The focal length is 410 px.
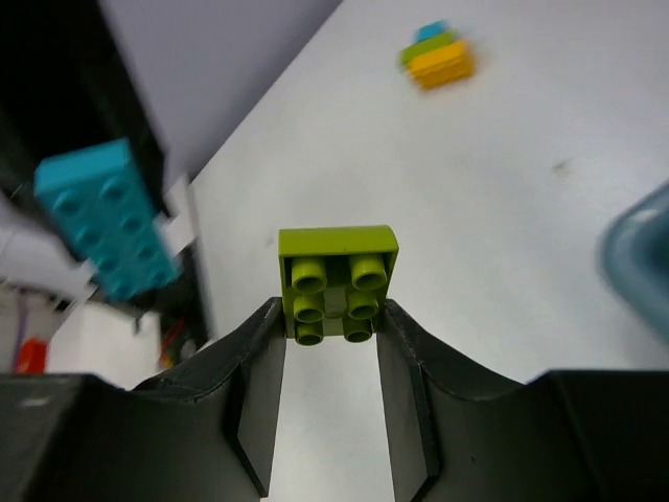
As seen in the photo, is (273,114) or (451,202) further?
(273,114)

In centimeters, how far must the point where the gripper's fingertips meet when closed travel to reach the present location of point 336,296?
1.8

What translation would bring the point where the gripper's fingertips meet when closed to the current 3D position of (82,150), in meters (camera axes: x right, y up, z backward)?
(-0.129, 0.072, -0.062)

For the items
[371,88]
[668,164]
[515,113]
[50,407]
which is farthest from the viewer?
[371,88]

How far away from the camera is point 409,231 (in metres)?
0.411

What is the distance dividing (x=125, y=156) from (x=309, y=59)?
1.895 ft

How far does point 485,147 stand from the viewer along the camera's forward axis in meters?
0.385

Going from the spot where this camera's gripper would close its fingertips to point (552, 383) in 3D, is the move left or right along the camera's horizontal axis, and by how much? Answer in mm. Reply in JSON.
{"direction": "right", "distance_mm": 18}

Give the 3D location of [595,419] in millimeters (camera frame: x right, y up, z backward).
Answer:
(20, -13, -31)

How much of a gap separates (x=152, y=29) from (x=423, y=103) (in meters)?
0.443

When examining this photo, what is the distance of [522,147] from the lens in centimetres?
36.1

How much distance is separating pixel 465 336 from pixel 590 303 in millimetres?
94

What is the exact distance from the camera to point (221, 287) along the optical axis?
603 mm

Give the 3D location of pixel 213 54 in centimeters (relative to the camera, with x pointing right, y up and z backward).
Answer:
(-19.2, 31.9, -67.1)

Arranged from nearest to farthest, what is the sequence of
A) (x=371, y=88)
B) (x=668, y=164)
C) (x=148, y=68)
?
(x=668, y=164), (x=371, y=88), (x=148, y=68)

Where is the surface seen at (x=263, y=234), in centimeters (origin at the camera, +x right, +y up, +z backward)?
(-9.3, 2.0, -57.4)

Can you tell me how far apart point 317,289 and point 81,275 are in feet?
1.615

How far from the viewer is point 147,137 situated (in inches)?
6.93

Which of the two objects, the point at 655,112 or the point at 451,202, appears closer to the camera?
the point at 655,112

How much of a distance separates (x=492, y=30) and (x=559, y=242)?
250 millimetres

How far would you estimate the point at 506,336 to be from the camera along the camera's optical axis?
12.45 inches

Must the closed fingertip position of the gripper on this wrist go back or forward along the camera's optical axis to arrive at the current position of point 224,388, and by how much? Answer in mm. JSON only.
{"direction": "back", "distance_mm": 79}

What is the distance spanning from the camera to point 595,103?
0.331 metres

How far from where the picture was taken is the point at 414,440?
0.248 feet

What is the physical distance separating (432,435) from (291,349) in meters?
0.415

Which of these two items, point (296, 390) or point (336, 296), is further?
point (296, 390)

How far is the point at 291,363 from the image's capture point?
0.458m
